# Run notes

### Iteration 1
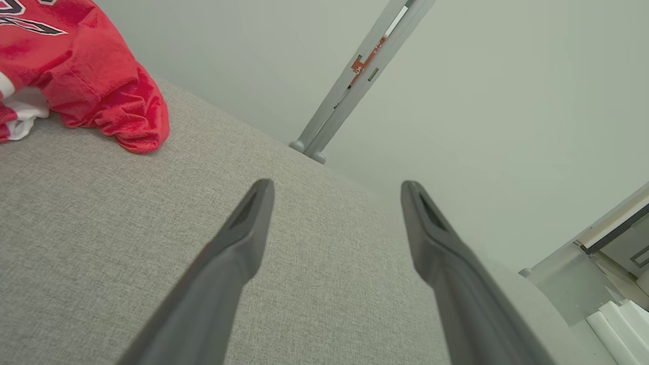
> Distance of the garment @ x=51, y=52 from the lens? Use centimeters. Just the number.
22.9
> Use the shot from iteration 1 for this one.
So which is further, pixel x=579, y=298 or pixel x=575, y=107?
pixel x=579, y=298

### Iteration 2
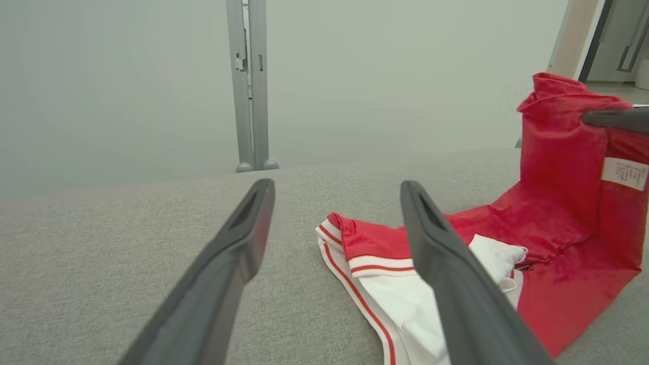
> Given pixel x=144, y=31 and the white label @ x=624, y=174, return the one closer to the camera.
white label @ x=624, y=174
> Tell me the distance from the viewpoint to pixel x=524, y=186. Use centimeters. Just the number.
34.6
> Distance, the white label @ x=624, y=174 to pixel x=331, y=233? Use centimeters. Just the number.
26.5
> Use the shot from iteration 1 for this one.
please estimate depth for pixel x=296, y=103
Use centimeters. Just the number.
75.0
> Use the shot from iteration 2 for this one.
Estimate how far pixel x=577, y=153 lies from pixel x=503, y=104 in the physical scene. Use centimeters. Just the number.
84.5
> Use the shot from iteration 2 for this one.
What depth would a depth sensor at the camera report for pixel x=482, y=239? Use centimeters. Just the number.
26.5
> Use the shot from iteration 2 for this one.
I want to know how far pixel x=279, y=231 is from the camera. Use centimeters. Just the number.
32.7
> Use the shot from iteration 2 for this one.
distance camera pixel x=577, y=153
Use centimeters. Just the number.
28.3
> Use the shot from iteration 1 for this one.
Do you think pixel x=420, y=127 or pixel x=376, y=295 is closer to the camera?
pixel x=376, y=295
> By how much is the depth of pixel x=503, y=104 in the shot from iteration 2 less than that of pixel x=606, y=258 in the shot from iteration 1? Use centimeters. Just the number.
262.7
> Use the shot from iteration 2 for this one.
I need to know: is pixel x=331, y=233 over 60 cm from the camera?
Nope.
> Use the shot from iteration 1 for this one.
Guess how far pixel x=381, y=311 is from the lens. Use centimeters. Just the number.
30.7
